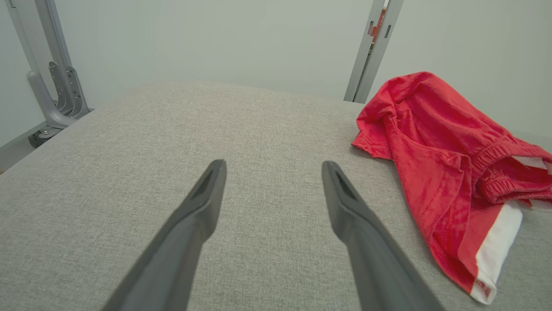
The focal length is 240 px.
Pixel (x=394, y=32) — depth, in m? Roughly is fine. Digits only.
0.70
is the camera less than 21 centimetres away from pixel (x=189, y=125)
no
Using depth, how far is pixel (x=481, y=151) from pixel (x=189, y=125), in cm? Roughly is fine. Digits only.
34
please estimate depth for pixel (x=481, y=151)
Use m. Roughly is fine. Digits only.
0.24
